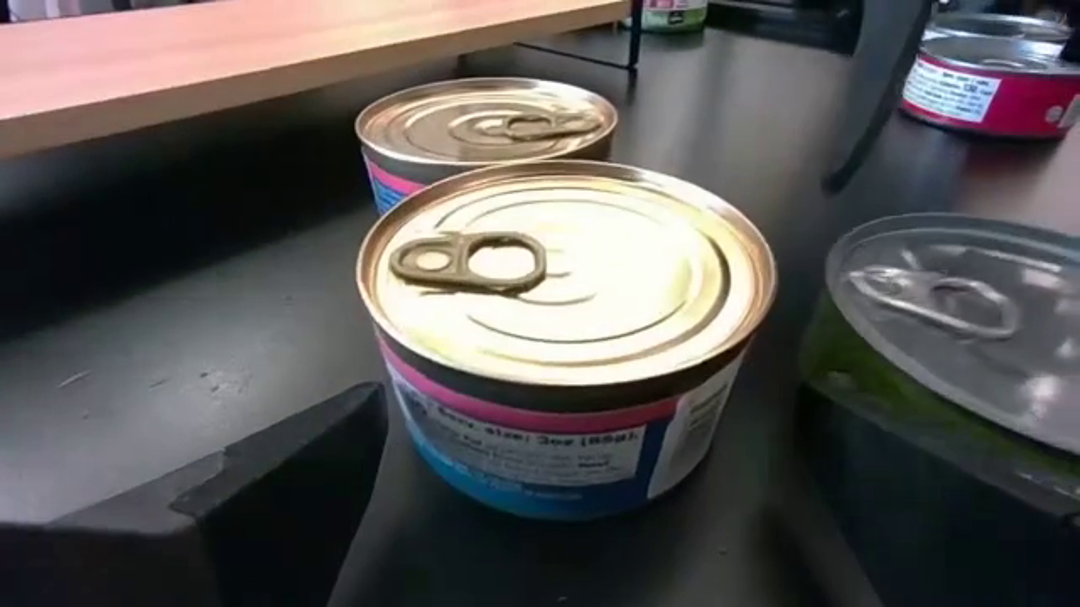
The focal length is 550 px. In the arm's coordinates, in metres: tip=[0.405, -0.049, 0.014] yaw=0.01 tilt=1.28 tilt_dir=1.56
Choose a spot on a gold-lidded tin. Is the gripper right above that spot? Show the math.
Gold-lidded tin: pixel (566, 321)
Going straight down, the gripper lands at: (595, 404)
Error right in the picture ≈ -0.008 m
Error up in the picture ≈ -0.002 m
Picture right, in the arm's axes = (cos(yaw), sin(yaw)) = (cos(0.01), sin(0.01)) = (1.000, 0.010)
Picture up, in the arm's axes = (-sin(yaw), cos(yaw)) = (-0.010, 1.000)
Move = error right · picture right + error up · picture up = -0.008 · (1.000, 0.010) + (-0.002) · (-0.010, 1.000) = (-0.008, -0.002) m
Goal = tip + move = (0.405, -0.049) + (-0.008, -0.002) = (0.397, -0.051) m
Length of the move = √((-0.008)² + (-0.002)²) = 0.008 m
Lined up (within 0.02 m)? 0.008 < 0.02, so yes
